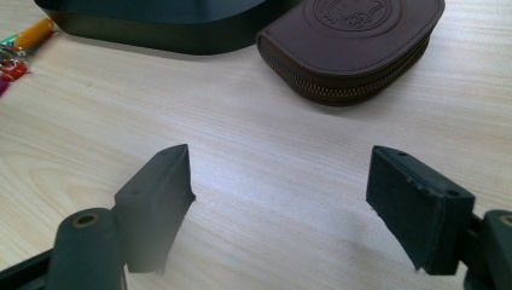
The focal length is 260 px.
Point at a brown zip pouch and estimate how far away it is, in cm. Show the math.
Pixel: (355, 41)
Edges: (260, 52), (423, 52)
Apparent size = 423 − 260 = 163 px
Actual size ≈ 10.4 cm
Distance from the camera = focal length × actual size ÷ apparent size = 260 × 10.4 ÷ 163 = 16.6 cm
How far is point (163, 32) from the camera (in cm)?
20.6
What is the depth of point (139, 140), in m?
0.18
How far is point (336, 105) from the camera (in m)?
0.16
